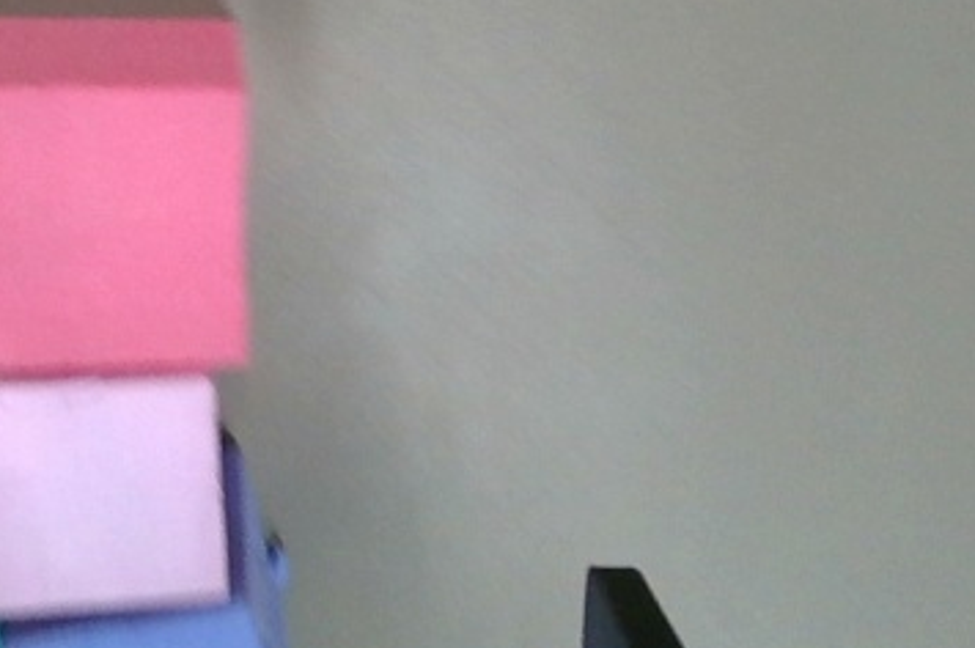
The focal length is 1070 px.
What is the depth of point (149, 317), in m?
0.209
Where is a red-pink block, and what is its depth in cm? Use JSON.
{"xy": [86, 138], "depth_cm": 19.3}
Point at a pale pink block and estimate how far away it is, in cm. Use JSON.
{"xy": [78, 487], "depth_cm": 22.0}
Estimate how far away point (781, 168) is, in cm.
28.2
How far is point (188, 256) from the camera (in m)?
0.204
